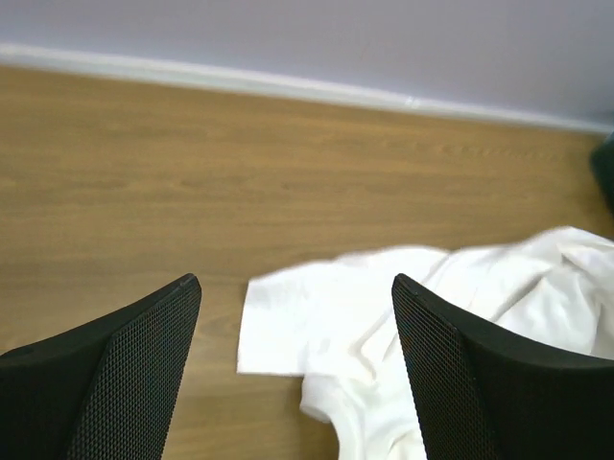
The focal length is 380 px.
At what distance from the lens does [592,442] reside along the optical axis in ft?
0.162

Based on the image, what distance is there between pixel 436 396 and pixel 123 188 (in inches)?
15.95

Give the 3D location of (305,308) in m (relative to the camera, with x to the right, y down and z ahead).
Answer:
(-0.004, 0.081, 0.415)

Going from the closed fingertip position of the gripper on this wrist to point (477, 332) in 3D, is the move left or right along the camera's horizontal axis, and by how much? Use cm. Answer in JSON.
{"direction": "right", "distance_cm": 4.6}

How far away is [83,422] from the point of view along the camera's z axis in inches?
2.94

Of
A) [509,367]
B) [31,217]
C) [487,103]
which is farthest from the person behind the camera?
[487,103]

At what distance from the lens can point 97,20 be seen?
1.412 ft

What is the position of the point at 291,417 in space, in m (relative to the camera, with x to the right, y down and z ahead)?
(-0.018, 0.182, 0.371)

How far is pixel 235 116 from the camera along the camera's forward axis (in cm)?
48.7

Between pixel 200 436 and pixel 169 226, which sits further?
pixel 169 226

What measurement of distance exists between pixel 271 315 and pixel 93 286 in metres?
0.180

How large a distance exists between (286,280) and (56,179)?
270 mm

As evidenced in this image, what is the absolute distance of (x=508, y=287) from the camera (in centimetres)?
49.9

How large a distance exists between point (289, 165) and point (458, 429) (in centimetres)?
42.0

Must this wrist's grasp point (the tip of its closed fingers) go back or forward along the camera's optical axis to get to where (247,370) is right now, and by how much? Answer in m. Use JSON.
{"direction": "forward", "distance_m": 0.227}

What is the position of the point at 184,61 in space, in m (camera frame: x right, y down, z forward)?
(-0.165, -0.228, 0.492)

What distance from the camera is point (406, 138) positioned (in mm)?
551

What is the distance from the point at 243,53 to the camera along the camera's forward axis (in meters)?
0.489

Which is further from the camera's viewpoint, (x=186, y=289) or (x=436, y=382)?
(x=186, y=289)

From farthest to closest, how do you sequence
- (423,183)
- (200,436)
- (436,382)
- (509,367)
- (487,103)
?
(487,103) > (423,183) > (200,436) > (436,382) > (509,367)

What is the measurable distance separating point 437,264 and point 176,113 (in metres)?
0.383

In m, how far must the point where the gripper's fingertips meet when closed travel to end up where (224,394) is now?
0.265

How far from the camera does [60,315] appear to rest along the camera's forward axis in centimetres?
35.1

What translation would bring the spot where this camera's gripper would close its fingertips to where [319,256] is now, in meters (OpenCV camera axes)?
(0.019, 0.007, 0.296)

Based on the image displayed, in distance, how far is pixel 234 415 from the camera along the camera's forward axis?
0.359 metres

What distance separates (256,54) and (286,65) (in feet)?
0.143

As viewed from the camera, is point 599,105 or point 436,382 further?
point 599,105
